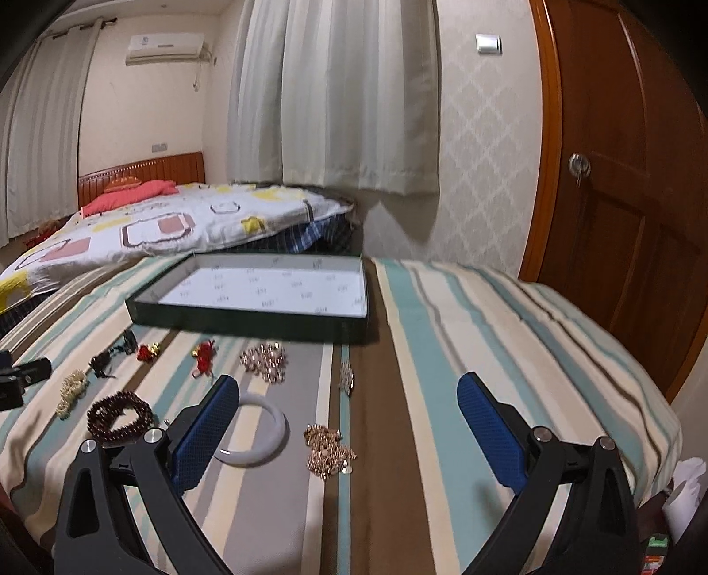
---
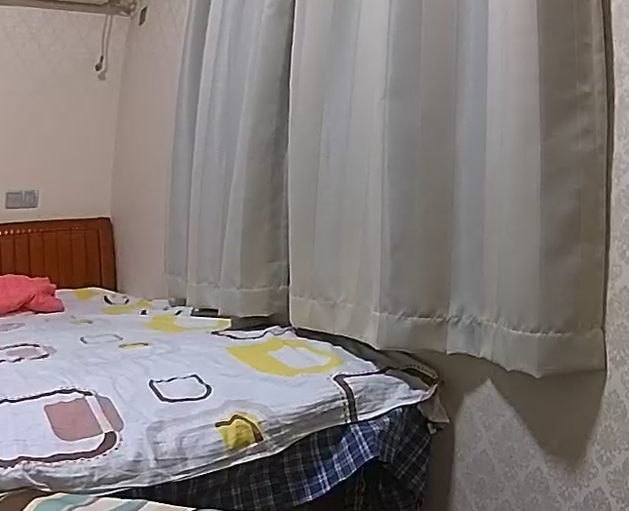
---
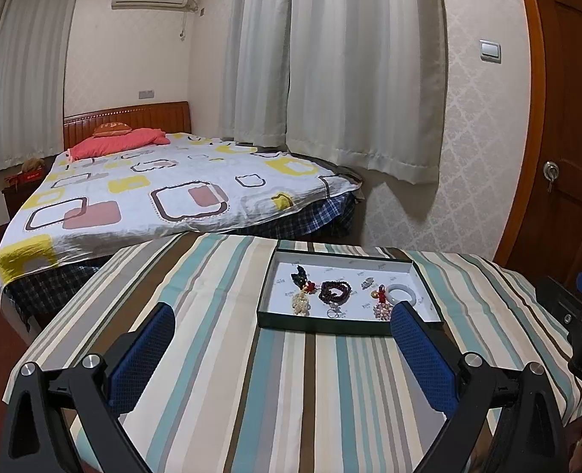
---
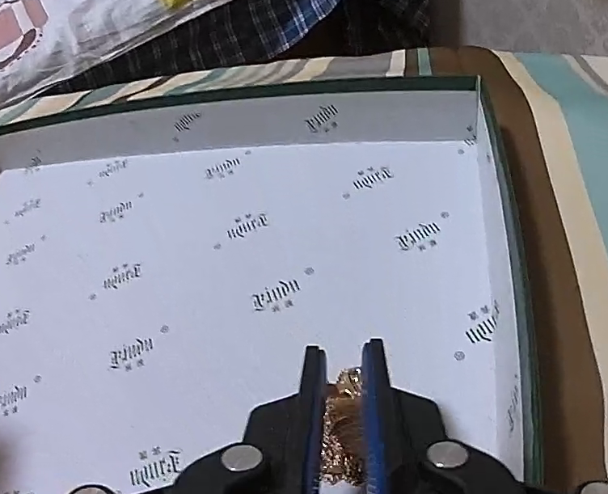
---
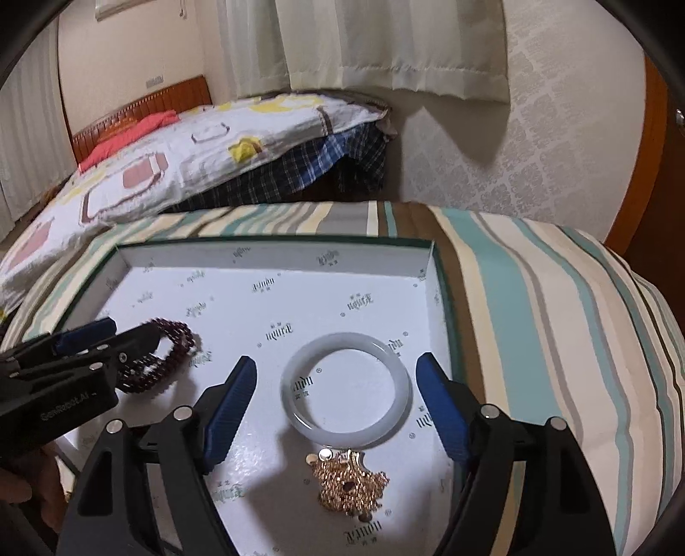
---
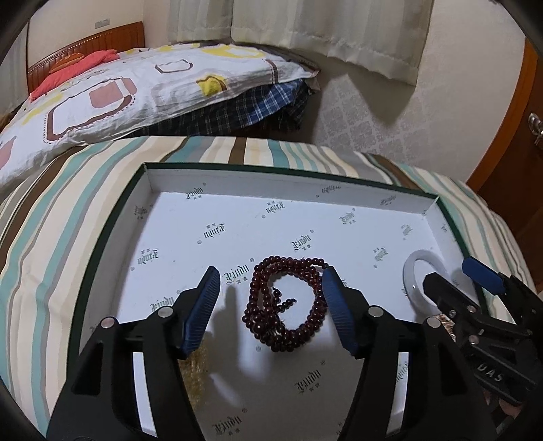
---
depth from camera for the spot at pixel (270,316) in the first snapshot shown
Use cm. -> Estimated at 28.0 cm.
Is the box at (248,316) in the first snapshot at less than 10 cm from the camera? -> nope
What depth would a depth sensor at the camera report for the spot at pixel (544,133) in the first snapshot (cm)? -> Looks like 50.6 cm.
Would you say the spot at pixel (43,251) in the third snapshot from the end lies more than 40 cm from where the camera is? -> nope
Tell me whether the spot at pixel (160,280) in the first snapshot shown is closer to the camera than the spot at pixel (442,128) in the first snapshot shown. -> yep
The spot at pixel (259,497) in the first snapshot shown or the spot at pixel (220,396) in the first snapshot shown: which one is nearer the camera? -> The spot at pixel (220,396) in the first snapshot shown, I think.
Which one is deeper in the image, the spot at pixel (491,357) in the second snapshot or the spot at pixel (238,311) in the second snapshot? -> The spot at pixel (238,311) in the second snapshot, by depth.
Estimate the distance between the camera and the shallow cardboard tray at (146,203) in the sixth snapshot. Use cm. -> About 17.0 cm.
